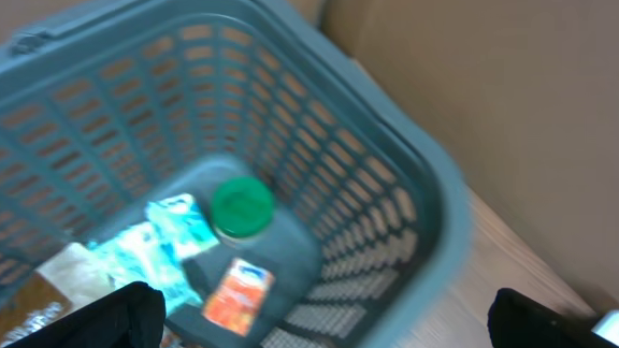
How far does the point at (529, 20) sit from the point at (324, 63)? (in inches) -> 11.8 inches
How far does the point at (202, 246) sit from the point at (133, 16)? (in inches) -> 9.8 inches
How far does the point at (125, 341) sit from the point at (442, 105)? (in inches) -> 22.7 inches
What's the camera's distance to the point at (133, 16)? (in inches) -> 10.2 inches
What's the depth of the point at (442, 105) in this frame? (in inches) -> 22.6 inches
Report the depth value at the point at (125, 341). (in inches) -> 3.3 inches
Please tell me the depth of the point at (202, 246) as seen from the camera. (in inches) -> 16.1 inches
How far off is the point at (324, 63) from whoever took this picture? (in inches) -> 10.7 inches
